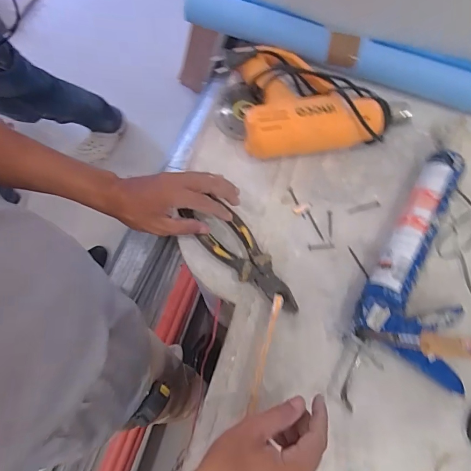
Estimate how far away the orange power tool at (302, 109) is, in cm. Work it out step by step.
Edge pixels: (224, 61), (384, 137)
Real size across the view ≈ 26.3 cm
Size in the image = √((384 − 224)² + (137 − 61)²) = 177 px
Focal length ≈ 370 px
Depth = focal length × real size ÷ size in the image = 370 × 26.3 ÷ 177 = 55.0 cm
